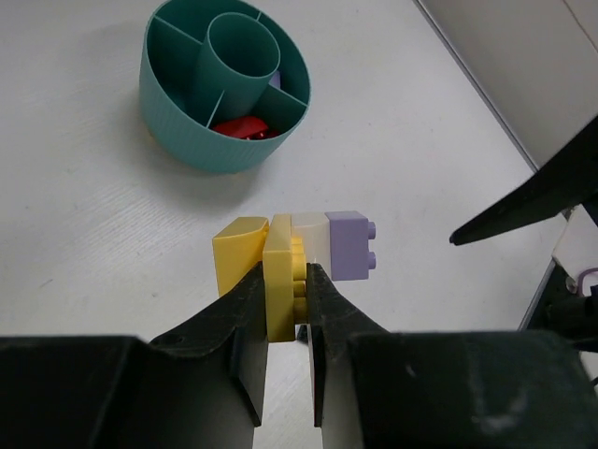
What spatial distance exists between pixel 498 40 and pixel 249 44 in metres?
0.559

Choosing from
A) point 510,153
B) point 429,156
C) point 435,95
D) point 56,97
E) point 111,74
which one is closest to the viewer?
point 56,97

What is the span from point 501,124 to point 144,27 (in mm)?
616

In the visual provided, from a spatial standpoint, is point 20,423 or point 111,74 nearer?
point 20,423

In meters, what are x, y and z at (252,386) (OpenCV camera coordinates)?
(-0.012, 0.038, 0.088)

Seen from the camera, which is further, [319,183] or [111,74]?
[319,183]

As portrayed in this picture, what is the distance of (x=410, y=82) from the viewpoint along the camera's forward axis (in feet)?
1.894

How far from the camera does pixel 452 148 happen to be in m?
0.583

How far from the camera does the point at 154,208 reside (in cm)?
34.3

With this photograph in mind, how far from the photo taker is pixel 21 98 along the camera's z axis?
31.5cm

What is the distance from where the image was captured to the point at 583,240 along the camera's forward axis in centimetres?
68.3

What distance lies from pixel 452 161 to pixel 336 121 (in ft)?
0.708

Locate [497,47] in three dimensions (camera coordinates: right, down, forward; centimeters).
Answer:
(36.2, -33.7, 66.8)

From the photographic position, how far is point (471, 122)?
628mm

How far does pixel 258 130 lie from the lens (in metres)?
0.350

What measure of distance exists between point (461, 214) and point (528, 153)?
0.929 ft

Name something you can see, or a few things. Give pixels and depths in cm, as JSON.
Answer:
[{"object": "teal dish", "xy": [178, 140], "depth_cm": 31.4}]

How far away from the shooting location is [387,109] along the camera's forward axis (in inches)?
21.01
